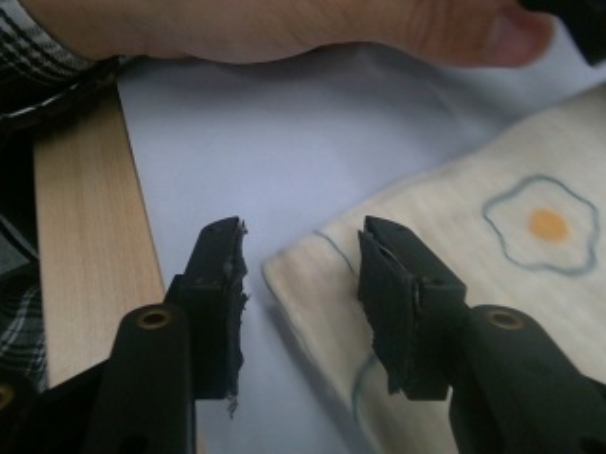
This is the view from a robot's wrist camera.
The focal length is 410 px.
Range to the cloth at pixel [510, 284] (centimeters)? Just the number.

10.1

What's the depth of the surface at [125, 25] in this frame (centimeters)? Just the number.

12.6

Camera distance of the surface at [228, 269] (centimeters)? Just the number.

7.8

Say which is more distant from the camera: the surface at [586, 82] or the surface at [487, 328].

surface at [586, 82]

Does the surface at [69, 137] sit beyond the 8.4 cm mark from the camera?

yes

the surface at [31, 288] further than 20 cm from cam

yes

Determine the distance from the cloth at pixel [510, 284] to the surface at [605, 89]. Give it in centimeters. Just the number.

9.1

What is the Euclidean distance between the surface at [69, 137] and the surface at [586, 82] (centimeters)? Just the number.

19.8

